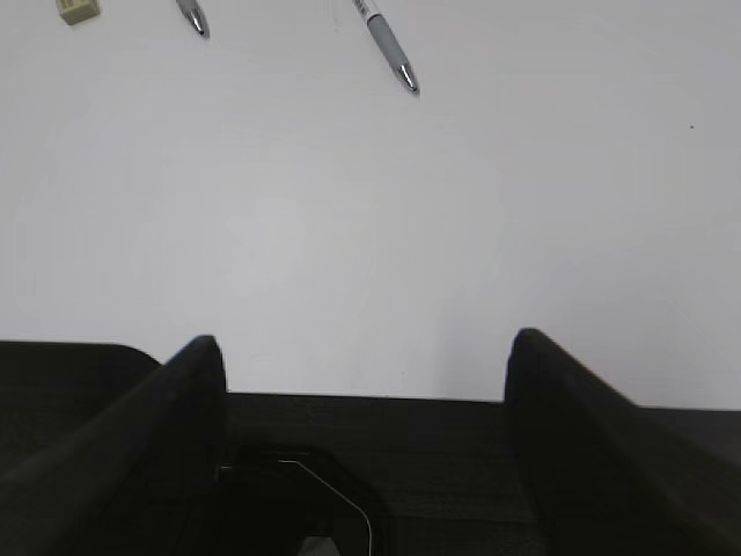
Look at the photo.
**Give the end-effector-frame move to the pen at pixel (x=376, y=23), all three parts.
1: right: 1.2 cm, down: 5.8 cm, forward: 27.9 cm 2: right: 1.2 cm, up: 5.8 cm, forward: 27.9 cm**
2: right: 1.2 cm, up: 5.8 cm, forward: 27.9 cm

